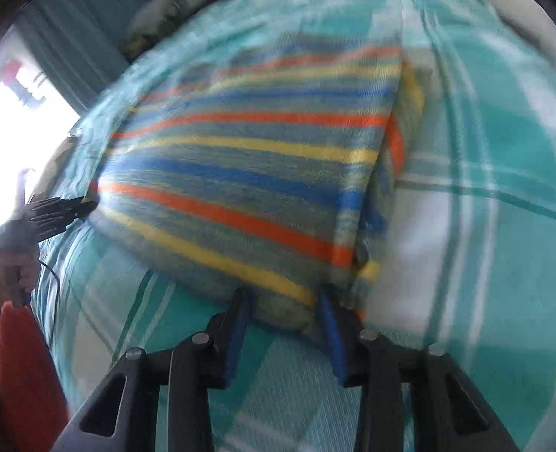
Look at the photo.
| the spot at pixel (241,42) camera depth (mm) | 280 |
| d(the spot at pixel (431,223), the spot at pixel (418,97)) (mm) | 106 |
| camera depth of the spot at pixel (431,223) (mm) | 96 |
| distance between the spot at pixel (235,223) and the spot at pixel (367,62) (mm) | 170 |
| depth diff the spot at pixel (107,259) - the spot at pixel (235,223) (mm) | 38 |
| depth to the spot at pixel (367,62) (mm) | 148 |
| dist the spot at pixel (241,42) to the spot at pixel (439,273) (mm) | 397 |
